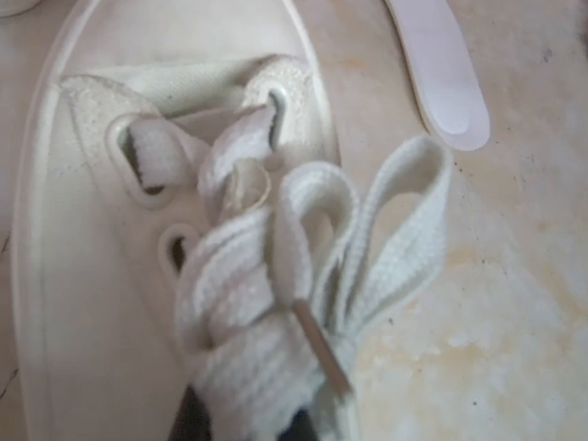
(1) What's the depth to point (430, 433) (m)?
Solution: 0.271 meters.
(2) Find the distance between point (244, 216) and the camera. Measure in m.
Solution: 0.088 meters.
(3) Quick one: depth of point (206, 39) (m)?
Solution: 0.117 meters.
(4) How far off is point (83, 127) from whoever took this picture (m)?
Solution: 0.107 meters.
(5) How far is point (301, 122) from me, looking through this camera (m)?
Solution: 0.114 meters.
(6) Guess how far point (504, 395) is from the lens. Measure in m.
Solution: 0.306 meters.
